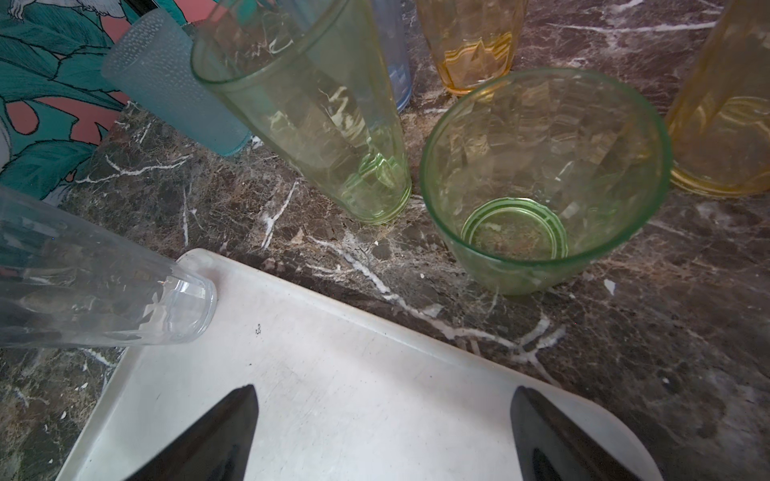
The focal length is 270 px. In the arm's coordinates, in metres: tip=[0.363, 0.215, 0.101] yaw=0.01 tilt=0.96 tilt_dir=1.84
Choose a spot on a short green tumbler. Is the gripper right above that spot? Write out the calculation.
Short green tumbler: pixel (546, 166)
Spot straight below the gripper: (428, 395)
Error right in the picture ≈ 0.082 m
Error up in the picture ≈ 0.108 m
Picture right, in the arm's axes = (cos(yaw), sin(yaw)) = (cos(0.01), sin(0.01)) = (1.000, 0.010)
Picture up, in the arm's axes = (-sin(yaw), cos(yaw)) = (-0.010, 1.000)
Move = error right · picture right + error up · picture up = 0.082 · (1.000, 0.010) + 0.108 · (-0.010, 1.000) = (0.081, 0.109) m
Goal = tip + move = (0.363, 0.215) + (0.081, 0.109) = (0.444, 0.324) m
Length of the move = √(0.081² + 0.109²) = 0.136 m
Lined up (within 0.02 m)? 0.136 ≥ 0.02, so no
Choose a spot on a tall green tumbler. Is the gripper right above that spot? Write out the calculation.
Tall green tumbler: pixel (287, 61)
Spot straight below the gripper: (428, 395)
Error right in the picture ≈ -0.017 m
Error up in the picture ≈ 0.102 m
Picture right, in the arm's axes = (cos(yaw), sin(yaw)) = (cos(0.01), sin(0.01)) = (1.000, 0.010)
Picture up, in the arm's axes = (-sin(yaw), cos(yaw)) = (-0.010, 1.000)
Move = error right · picture right + error up · picture up = -0.017 · (1.000, 0.010) + 0.102 · (-0.010, 1.000) = (-0.018, 0.102) m
Goal = tip + move = (0.363, 0.215) + (-0.018, 0.102) = (0.345, 0.317) m
Length of the move = √((-0.018)² + 0.102²) = 0.104 m
Lined up (within 0.02 m)? 0.104 ≥ 0.02, so no
